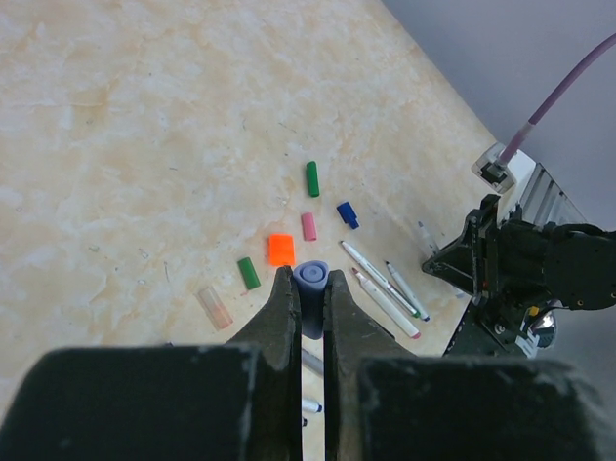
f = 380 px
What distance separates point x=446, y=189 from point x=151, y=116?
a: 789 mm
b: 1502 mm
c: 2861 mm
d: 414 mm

d

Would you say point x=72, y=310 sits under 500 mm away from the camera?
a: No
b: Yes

b

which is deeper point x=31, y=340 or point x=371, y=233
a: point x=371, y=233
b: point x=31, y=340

a

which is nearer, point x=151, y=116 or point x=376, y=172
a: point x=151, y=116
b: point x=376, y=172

a

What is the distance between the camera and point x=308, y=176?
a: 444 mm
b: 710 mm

a

